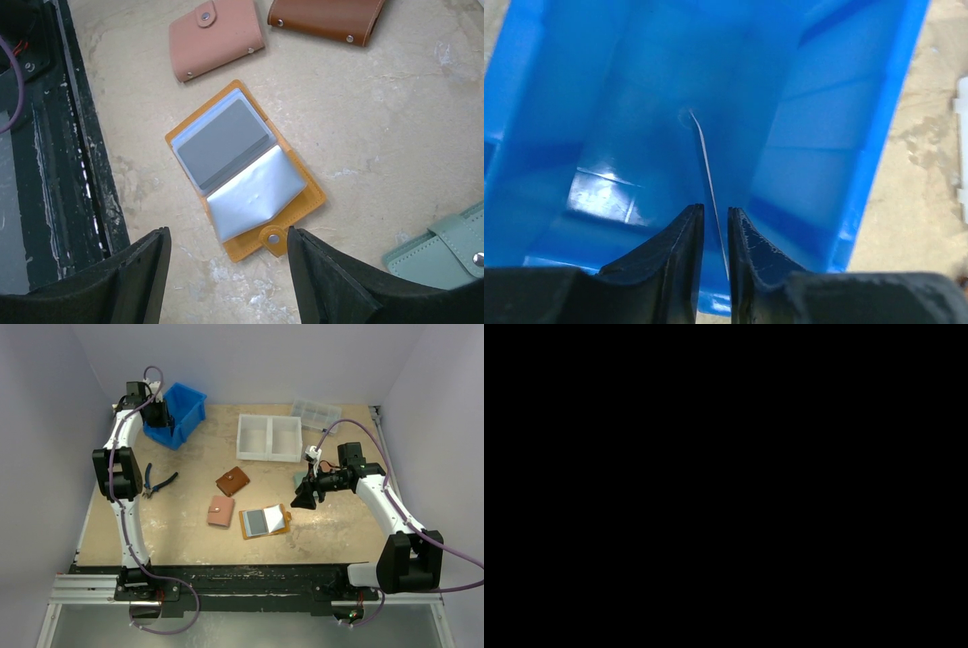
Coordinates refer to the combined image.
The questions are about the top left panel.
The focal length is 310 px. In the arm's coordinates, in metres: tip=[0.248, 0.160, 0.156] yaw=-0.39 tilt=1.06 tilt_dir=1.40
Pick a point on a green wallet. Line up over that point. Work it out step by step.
Green wallet: at (468, 241)
Spot straight below the gripper: (279, 247)
Gap right in the image ≈ 0.130 m
Gap up in the image ≈ 0.002 m
Image right, in the arm's axes = (cos(yaw), sin(yaw)) = (cos(-0.39), sin(-0.39)) = (0.925, -0.380)
Image up, in the arm's axes = (-sin(yaw), cos(yaw)) = (0.380, 0.925)
Move = gap right × image right + gap up × image up = 0.130 × (0.925, -0.380) + 0.002 × (0.380, 0.925) = (0.121, -0.048) m
Goal = tip + move = (0.248, 0.160) + (0.121, -0.048) = (0.369, 0.112) m
Length of the move = √(0.121² + (-0.048)²) = 0.130 m
Lined up already (within 0.02 m)? 0.130 ≥ 0.02, so no
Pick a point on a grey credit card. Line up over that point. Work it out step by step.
Grey credit card: at (225, 144)
Spot straight below the gripper: (279, 247)
Gap right in the image ≈ -0.054 m
Gap up in the image ≈ 0.101 m
Image right, in the arm's axes = (cos(yaw), sin(yaw)) = (cos(-0.39), sin(-0.39)) = (0.925, -0.380)
Image up, in the arm's axes = (-sin(yaw), cos(yaw)) = (0.380, 0.925)
Move = gap right × image right + gap up × image up = -0.054 × (0.925, -0.380) + 0.101 × (0.380, 0.925) = (-0.012, 0.114) m
Goal = tip + move = (0.248, 0.160) + (-0.012, 0.114) = (0.236, 0.274) m
Length of the move = √((-0.012)² + 0.114²) = 0.115 m
Lined up already (within 0.02 m)? 0.115 ≥ 0.02, so no
